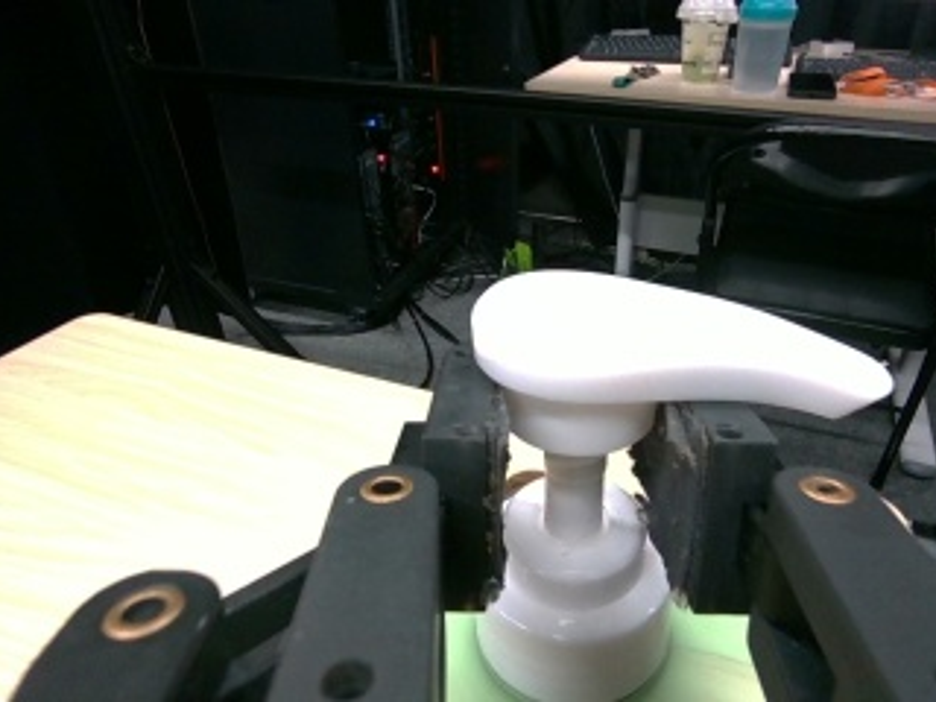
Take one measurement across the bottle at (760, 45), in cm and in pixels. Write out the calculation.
Actual span ≈ 7.6 cm
Edges: (739, 42), (785, 49)
Apparent span = √((785 − 739)² + (49 − 42)²) = 47 px
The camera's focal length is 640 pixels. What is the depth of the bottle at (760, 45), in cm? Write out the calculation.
Distance from the camera = focal length × actual span / apparent span = 640 × 7.6 / 47 = 103.5 cm
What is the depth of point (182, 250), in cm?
154.1
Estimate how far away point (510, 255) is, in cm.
155.1
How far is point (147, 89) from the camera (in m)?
1.335
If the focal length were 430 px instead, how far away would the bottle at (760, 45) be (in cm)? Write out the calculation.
Distance from the camera = focal length × actual span / apparent span = 430 × 7.6 / 47 = 69.5 cm
